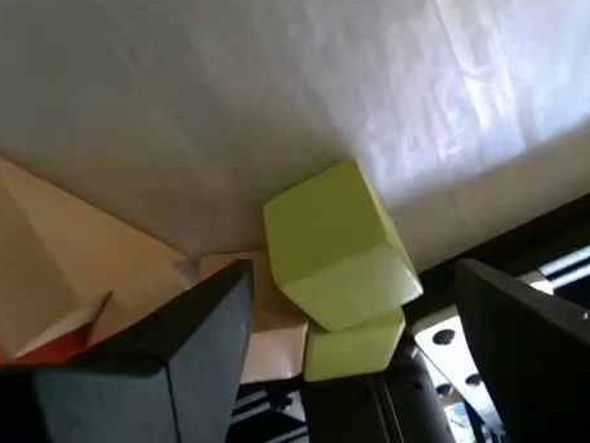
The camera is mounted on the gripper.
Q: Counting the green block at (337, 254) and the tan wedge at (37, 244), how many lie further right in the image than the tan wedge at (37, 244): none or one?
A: one
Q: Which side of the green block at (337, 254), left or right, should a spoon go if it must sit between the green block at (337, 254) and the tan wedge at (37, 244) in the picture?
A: left
